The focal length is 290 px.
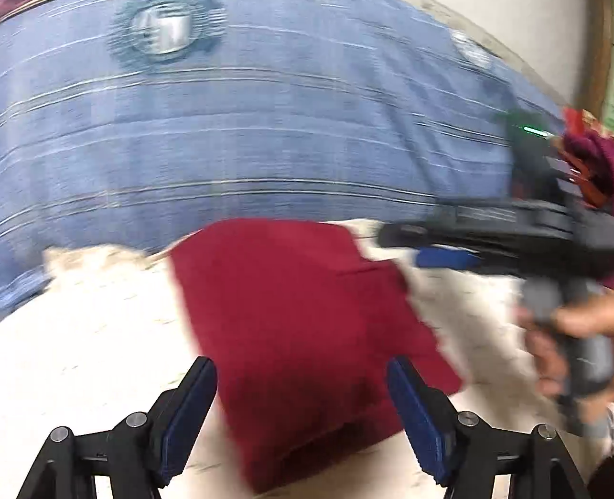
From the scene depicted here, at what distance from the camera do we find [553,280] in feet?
0.472

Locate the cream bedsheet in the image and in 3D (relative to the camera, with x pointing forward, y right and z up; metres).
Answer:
[73,377], at (0.190, -0.217, -0.111)

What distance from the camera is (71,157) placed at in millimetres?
272

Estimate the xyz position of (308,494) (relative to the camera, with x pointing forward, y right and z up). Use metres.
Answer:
(0.149, 0.002, -0.164)

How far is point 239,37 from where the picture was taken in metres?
0.317

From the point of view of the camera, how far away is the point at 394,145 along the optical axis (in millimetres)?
432

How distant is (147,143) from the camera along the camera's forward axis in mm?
311

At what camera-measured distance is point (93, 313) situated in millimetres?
257

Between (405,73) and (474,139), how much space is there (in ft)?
0.722

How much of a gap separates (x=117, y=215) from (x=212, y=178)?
0.429 feet

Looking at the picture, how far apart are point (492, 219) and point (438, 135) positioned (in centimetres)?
37.5

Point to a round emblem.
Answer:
[164,28]

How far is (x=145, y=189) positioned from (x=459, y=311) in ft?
1.355

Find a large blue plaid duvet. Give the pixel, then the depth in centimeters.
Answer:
(221, 147), 35.0 centimeters

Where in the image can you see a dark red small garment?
(298,334)

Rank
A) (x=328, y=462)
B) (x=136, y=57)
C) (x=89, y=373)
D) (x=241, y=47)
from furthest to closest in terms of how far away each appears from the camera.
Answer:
1. (x=241, y=47)
2. (x=136, y=57)
3. (x=89, y=373)
4. (x=328, y=462)

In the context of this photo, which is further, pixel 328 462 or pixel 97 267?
pixel 97 267

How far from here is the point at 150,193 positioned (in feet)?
1.062

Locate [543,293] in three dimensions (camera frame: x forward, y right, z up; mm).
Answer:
(148, 158, -24)

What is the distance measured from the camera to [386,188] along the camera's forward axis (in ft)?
1.463

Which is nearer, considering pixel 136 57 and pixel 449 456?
pixel 449 456
